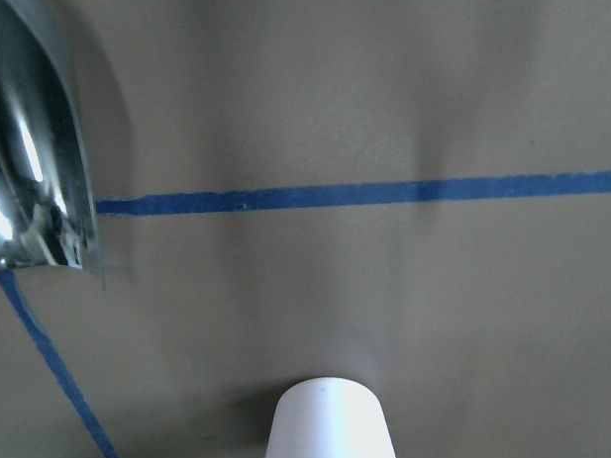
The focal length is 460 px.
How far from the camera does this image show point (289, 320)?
0.715 ft

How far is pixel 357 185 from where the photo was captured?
0.572ft

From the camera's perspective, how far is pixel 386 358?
0.763 feet

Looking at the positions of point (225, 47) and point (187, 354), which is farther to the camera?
point (187, 354)

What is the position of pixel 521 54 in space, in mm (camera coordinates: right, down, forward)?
(69, -56, 145)

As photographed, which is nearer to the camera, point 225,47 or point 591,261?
point 225,47

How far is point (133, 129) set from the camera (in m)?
0.162

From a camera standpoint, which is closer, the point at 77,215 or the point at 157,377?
the point at 77,215

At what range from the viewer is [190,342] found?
0.749 feet

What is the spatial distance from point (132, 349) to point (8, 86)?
5.39 inches

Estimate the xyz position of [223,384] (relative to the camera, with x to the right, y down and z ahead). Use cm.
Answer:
(-4.4, 8.4, 24.8)

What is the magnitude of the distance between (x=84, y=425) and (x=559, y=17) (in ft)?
1.013

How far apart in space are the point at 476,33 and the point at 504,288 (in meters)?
0.112

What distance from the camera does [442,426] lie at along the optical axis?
0.874ft

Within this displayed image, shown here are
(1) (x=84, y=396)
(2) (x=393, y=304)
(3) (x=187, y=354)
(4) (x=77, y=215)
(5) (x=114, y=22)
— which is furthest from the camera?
(1) (x=84, y=396)

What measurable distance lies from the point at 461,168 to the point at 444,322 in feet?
0.271

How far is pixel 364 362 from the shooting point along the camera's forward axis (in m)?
0.235

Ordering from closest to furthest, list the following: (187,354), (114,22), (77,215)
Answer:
(114,22) < (77,215) < (187,354)

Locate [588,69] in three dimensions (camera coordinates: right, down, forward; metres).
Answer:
(0.092, -0.052, 0.147)

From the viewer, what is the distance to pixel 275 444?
0.211m

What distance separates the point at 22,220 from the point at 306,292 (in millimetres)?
120

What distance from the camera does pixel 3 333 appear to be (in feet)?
0.746

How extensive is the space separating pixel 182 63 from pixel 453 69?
3.46 inches
